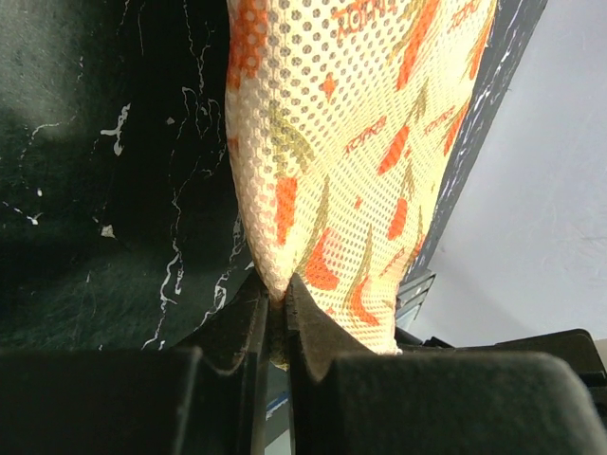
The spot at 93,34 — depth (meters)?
~0.106 meters
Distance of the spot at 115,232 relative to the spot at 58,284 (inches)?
~1.0 inches
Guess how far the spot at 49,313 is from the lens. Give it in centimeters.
~12.8 centimeters
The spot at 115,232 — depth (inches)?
~5.4 inches
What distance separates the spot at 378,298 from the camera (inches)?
~8.1 inches
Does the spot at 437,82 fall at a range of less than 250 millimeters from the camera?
yep
